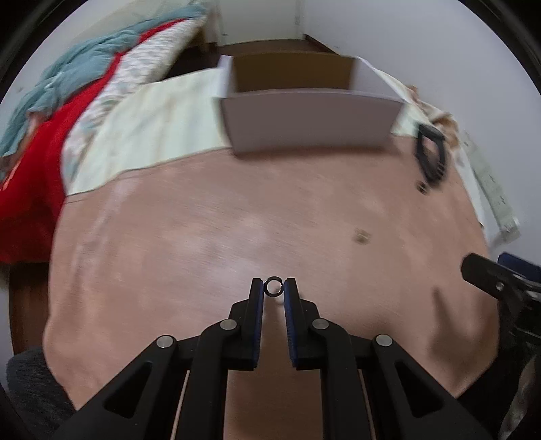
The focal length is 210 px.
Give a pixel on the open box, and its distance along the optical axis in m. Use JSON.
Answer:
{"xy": [314, 125], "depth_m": 0.173}

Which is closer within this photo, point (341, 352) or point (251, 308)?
point (341, 352)

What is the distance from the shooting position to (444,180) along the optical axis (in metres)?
0.192

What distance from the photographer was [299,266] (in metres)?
0.157

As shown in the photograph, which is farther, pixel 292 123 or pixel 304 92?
pixel 292 123

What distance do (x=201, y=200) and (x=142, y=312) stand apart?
0.115m

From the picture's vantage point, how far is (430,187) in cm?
18.6

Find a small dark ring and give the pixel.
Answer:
[273, 286]

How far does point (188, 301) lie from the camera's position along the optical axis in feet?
0.483

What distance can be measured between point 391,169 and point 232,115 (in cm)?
17.3

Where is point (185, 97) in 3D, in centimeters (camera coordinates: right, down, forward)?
(-13.5, -20.6, 25.7)

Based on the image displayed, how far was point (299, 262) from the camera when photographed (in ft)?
0.521

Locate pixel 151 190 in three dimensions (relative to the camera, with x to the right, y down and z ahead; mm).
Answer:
(-127, -41, 190)

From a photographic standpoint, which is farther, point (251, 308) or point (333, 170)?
point (333, 170)

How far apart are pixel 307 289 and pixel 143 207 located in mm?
175

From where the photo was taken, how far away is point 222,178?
19.2cm

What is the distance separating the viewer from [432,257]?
15.5 centimetres

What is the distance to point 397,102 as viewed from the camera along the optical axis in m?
0.141

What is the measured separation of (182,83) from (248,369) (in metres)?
0.419
